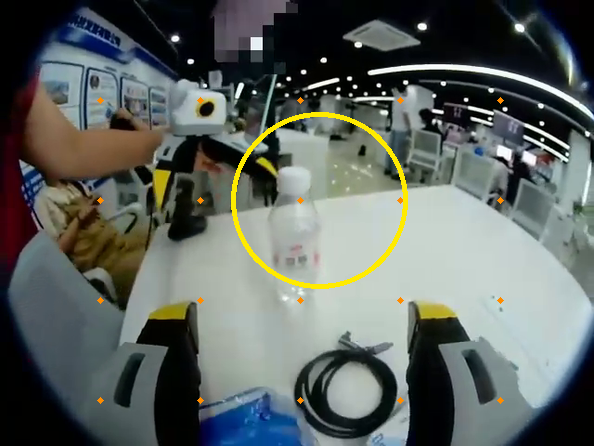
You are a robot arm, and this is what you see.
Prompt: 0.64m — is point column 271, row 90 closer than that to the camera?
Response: yes

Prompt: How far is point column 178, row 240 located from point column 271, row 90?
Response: 0.435m

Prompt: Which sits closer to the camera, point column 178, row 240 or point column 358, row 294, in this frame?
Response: point column 358, row 294

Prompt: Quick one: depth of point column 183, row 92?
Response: 0.181m

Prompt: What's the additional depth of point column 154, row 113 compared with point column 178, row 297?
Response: 2.124m

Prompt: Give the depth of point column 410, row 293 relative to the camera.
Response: 0.258m

